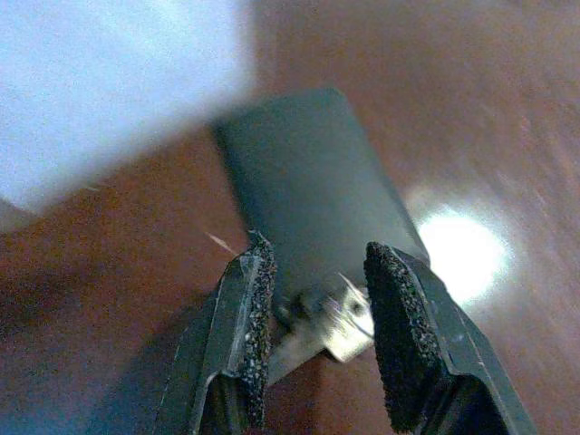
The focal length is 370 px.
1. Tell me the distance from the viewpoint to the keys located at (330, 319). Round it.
In camera coordinates, the keys located at (330, 319) has a depth of 4 inches.
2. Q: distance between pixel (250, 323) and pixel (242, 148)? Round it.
The estimated distance from pixel (242, 148) to pixel (250, 323) is 3 inches.
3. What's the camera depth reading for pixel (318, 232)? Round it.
Looking through the camera, pixel (318, 232) is about 5 inches away.
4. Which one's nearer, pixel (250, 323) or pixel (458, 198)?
In the comparison between pixel (250, 323) and pixel (458, 198), the closer to the camera is pixel (250, 323).
